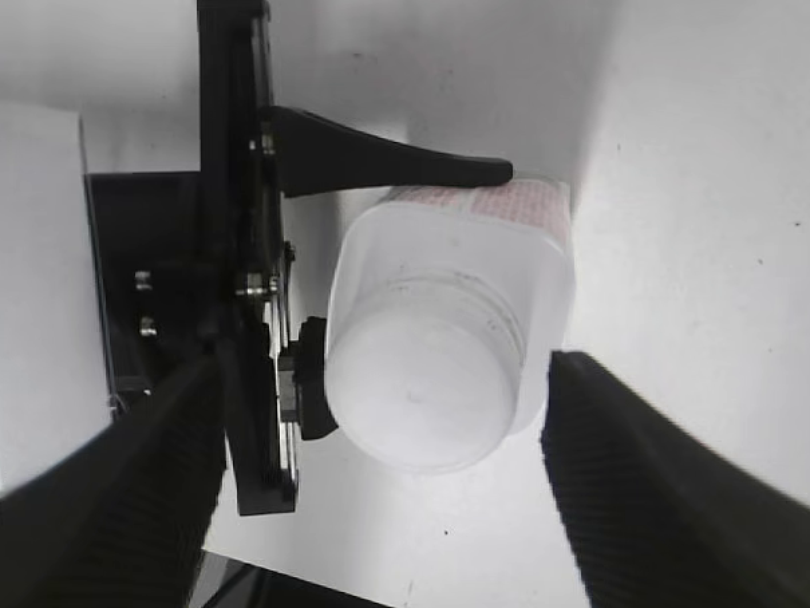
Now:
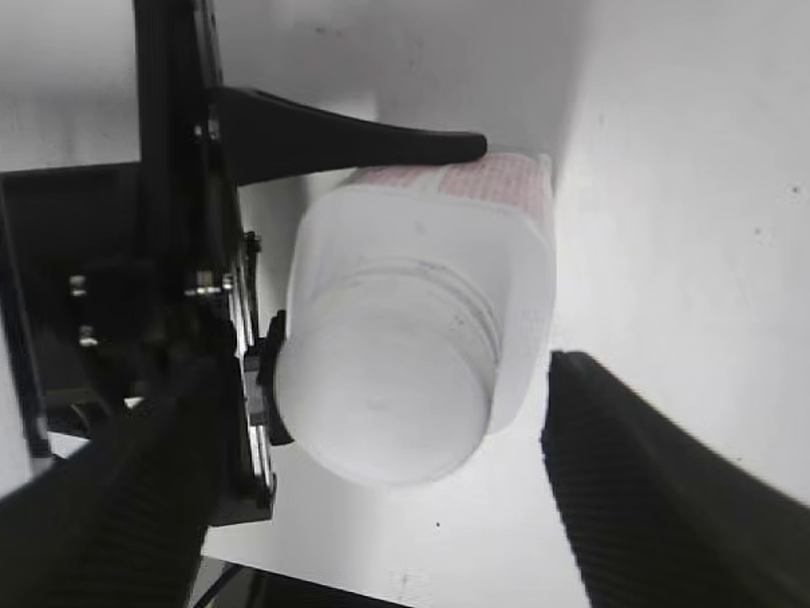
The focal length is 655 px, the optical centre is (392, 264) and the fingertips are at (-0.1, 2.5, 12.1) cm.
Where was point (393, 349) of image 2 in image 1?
[432, 346]
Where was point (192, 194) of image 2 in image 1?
[244, 203]
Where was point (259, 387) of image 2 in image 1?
[293, 385]
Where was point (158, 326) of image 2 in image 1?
[212, 321]
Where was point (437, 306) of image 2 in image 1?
[471, 311]
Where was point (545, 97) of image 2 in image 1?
[566, 128]
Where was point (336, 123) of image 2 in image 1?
[379, 144]
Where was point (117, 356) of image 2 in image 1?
[173, 348]
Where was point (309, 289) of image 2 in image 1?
[354, 293]
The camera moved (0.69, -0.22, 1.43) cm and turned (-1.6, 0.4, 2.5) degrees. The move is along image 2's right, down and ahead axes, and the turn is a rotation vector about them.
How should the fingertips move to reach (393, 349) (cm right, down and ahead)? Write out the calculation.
In image 1: (432, 346)
Lens distortion: small
Corrected for the turn = (432, 346) rotated by (1.6, -0.4, -2.5) degrees = (430, 326)
Shift in x = 430 − 393 = 37 px
Pixels from centre = 430 − 392 = 38 px
Depth = (focal length × move right − pixels from centre × move ahead) ÷ shift = (655 × 0.69 − 38 × 1.43) ÷ 37 = (451.95 − 54.34) ÷ 37 = 397.61 ÷ 37 = 10.7 cm
Right of the camera = (x − centre x) × depth ÷ focal length = (393 − 392) × 10.7 ÷ 655 = 0.0 cm
Down from the camera = (y − centre y) × depth ÷ focal length = (349 − 264) × 10.7 ÷ 655 = 1.4 cm
Offset = (right, down, depth) − fingertips = (0.0, 1.4, 10.7) − (-0.1, 2.5, 12.1) = (0.1, -1.1, -1.4) cm
If I closed now, would that point be between the fingertips? maybe
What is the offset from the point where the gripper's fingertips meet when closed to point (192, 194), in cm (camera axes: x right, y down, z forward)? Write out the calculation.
In image 1: (244, 203)
Lens distortion: small
Corrected for the turn = (244, 203) rotated by (1.6, -0.4, -2.5) degrees = (236, 191)
Shift in x = 236 − 192 = 44 px
Pixels from centre = 236 − 392 = -156 px
Depth = (focal length × move right − pixels from centre × move ahead) ÷ shift = (655 × 0.69 − (-156) × 1.43) ÷ 44 = (451.95 − (-223.08)) ÷ 44 = 675.03 ÷ 44 = 15.3 cm
Right of the camera = (x − centre x) × depth ÷ focal length = (192 − 392) × 15.3 ÷ 655 = -4.7 cm
Down from the camera = (y − centre y) × depth ÷ focal length = (194 − 264) × 15.3 ÷ 655 = -1.6 cm
Offset = (right, down, depth) − fingertips = (-4.7, -1.6, 15.3) − (-0.1, 2.5, 12.1) = (-4.6, -4.1, 3.2) cm
If I closed now, would that point be between the fingertips? no
